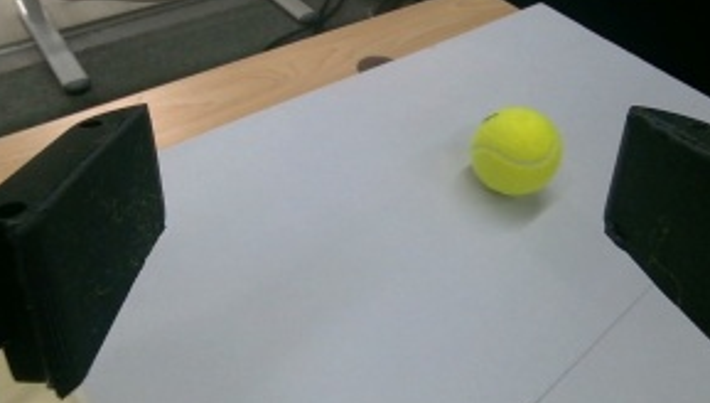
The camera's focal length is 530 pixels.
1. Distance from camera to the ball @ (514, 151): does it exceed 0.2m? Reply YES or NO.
YES
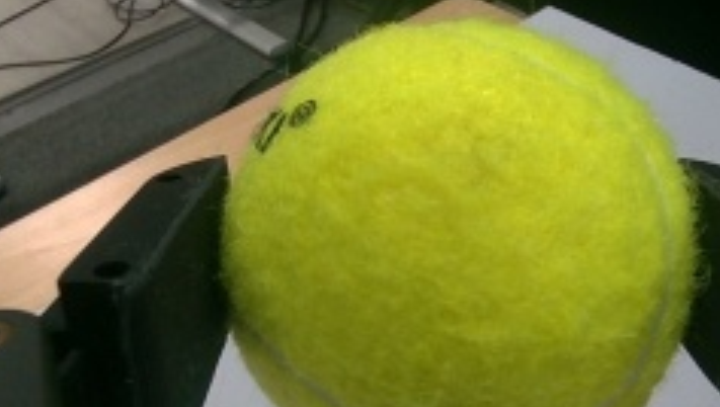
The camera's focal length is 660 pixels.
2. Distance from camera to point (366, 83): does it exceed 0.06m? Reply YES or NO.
YES
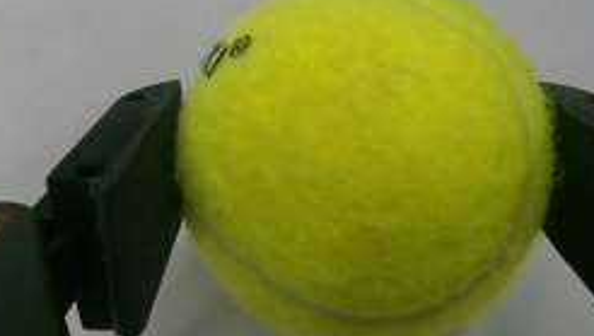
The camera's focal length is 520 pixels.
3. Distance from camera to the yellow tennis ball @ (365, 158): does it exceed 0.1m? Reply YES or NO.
NO
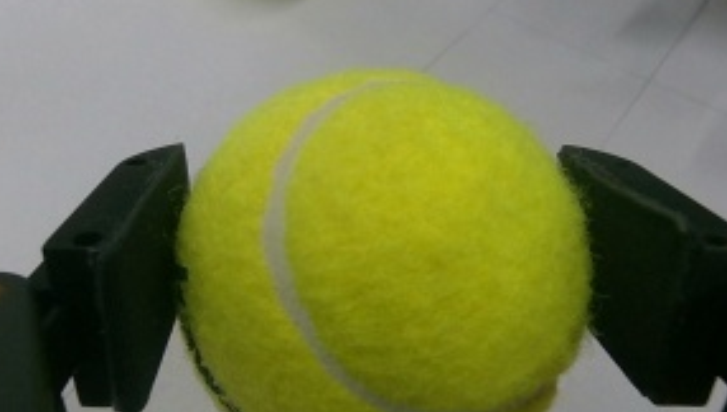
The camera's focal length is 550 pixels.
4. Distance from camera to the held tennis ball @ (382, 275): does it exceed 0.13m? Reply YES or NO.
NO
